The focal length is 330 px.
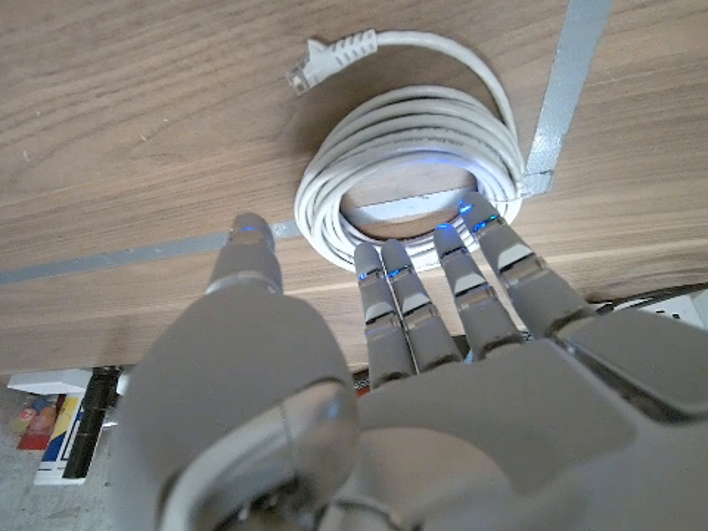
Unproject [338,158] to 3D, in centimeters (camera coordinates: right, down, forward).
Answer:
(-0.9, -5.4, 18.4)

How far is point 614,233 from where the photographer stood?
10.75 inches

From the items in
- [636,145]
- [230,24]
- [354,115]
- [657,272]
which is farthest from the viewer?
[657,272]

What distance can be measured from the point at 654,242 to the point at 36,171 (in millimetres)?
478

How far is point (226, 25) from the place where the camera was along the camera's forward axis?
6.06 inches

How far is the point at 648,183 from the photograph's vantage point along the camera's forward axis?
0.744ft

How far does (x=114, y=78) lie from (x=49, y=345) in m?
0.514

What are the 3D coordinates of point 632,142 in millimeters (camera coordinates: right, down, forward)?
(170, -69, 200)

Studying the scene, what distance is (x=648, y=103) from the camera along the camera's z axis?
0.594 ft

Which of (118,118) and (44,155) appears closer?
(118,118)

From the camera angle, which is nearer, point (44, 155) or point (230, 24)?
point (230, 24)

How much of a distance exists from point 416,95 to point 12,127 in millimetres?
232

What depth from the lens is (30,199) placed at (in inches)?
9.61

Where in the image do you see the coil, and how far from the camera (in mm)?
(424,102), 168 mm

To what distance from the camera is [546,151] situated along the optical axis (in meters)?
0.206

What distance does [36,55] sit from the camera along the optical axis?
0.165 metres

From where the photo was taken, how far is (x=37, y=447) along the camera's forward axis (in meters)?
0.892

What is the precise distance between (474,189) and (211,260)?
23.4cm
